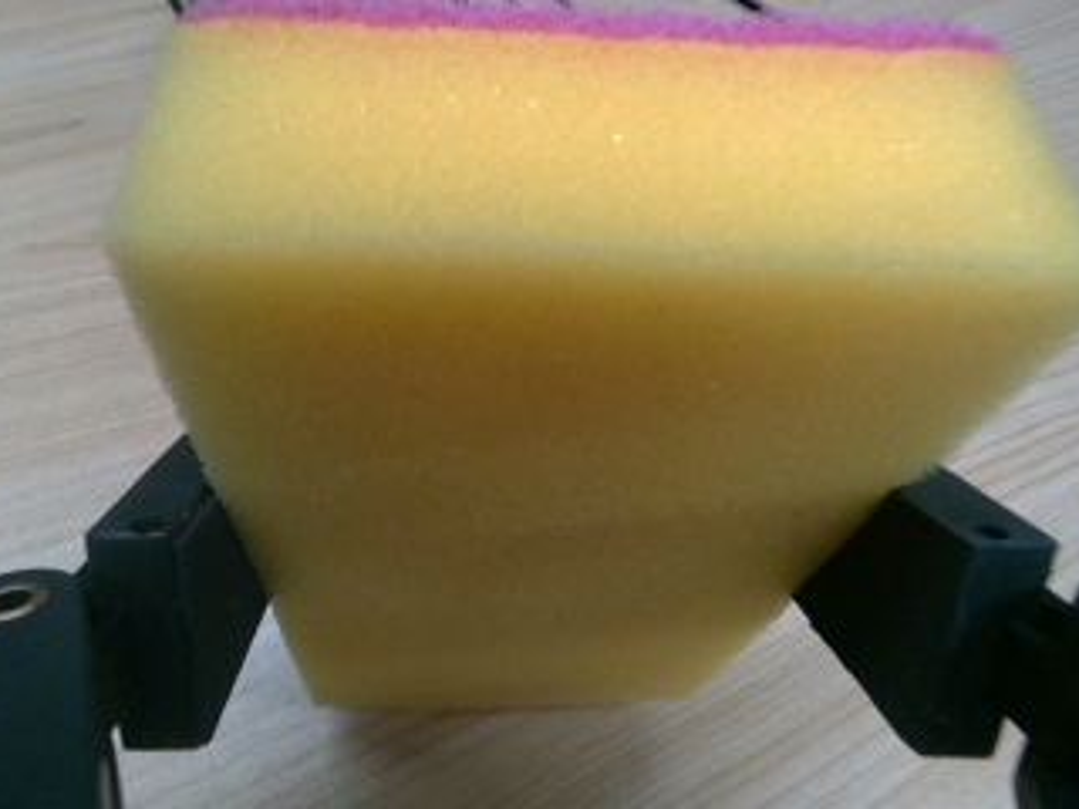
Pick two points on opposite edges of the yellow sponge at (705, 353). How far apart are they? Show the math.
Real span ≈ 5.9 cm
Edges: (153, 353), (1046, 353)
Span in pixels = 1046 - 153 = 893 px
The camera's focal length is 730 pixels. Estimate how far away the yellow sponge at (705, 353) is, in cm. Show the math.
Depth = focal length · real span / span in pixels = 730 · 5.9 / 893 = 4.8 cm
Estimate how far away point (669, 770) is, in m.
0.14
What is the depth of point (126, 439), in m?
0.18
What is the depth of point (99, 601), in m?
0.07
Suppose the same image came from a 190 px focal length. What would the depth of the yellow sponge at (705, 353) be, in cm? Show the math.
Depth = focal length · real span / span in pixels = 190 · 5.9 / 893 = 1.3 cm
